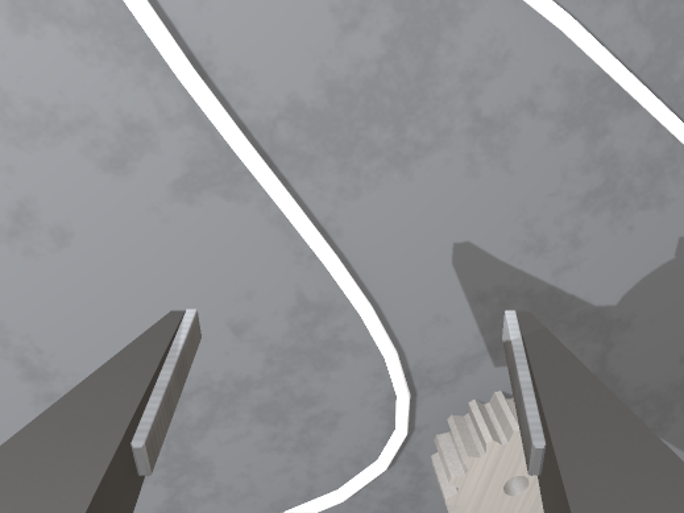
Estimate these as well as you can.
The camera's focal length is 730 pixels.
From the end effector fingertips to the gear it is 148 mm.
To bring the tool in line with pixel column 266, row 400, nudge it left.
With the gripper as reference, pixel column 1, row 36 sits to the left.
